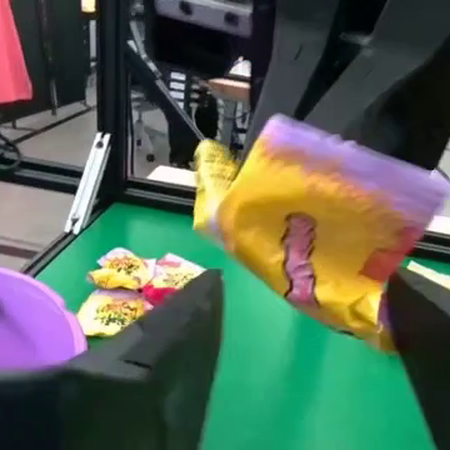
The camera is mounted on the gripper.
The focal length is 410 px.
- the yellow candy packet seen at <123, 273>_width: 5.6 centimeters.
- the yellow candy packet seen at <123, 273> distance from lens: 43.8 centimeters.
